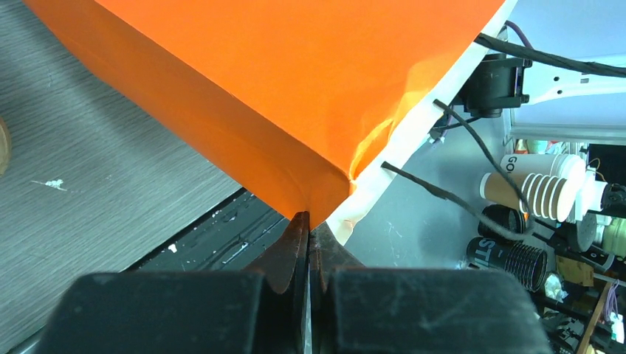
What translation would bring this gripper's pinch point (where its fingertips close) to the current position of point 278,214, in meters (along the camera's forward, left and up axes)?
(0.257, 0.041, -0.027)

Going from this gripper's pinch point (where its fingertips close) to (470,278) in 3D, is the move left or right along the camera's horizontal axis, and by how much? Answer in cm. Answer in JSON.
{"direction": "right", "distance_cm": 1.9}

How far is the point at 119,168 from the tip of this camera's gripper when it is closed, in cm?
22.5

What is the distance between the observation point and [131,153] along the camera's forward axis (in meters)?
0.293

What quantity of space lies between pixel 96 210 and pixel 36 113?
0.297 ft

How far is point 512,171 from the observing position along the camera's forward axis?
2.416ft

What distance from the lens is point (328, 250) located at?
93 mm

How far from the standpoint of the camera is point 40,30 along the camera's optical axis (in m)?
0.241

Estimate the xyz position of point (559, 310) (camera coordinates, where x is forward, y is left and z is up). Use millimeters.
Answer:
(2814, -2200, -1177)

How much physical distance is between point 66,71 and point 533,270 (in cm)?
79.3

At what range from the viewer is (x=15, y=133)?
0.796 ft

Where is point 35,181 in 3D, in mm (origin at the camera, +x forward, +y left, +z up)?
(254, 224, -2)

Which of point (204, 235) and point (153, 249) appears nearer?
point (153, 249)

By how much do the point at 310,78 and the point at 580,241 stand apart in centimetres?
228.9

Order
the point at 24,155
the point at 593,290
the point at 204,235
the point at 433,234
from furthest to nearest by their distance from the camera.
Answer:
the point at 593,290 > the point at 433,234 > the point at 204,235 > the point at 24,155

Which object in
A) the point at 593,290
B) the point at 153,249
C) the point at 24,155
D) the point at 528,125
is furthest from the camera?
the point at 593,290

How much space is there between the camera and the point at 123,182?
0.961ft

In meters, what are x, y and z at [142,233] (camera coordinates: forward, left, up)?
(0.310, 0.167, -0.053)

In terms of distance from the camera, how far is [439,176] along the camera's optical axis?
63.0 cm

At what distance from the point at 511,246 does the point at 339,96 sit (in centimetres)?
74.0

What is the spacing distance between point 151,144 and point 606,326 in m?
3.313

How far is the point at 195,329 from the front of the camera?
1.18 inches

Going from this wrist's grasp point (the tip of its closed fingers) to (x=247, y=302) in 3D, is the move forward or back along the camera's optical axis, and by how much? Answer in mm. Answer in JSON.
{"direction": "back", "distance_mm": 116}

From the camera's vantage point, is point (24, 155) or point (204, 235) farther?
point (204, 235)

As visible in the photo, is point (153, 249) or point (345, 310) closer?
point (345, 310)

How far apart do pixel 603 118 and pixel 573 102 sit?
0.199ft

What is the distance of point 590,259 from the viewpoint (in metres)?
2.057
